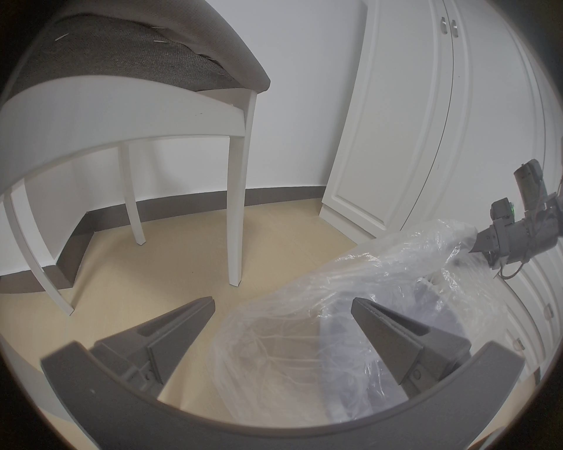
which one closer to camera, the spot at pixel (394, 201) or the spot at pixel (339, 136)?
Answer:
The spot at pixel (394, 201).
Work out how far the spot at pixel (253, 264) is from the camera's viewpoint.
Answer:
17.9 in.
What's the straight distance from the spot at pixel (253, 264) over to the spot at pixel (179, 207)?
Answer:
16.2 in.
What's the depth of the spot at pixel (325, 137) in this frame?
Answer:
31.6 in.
